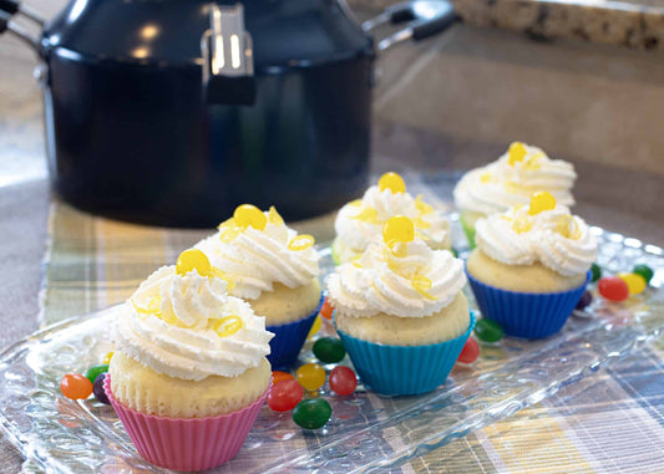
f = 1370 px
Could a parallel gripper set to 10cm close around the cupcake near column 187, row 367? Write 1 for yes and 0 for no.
1
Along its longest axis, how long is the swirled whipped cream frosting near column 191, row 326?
6.3cm
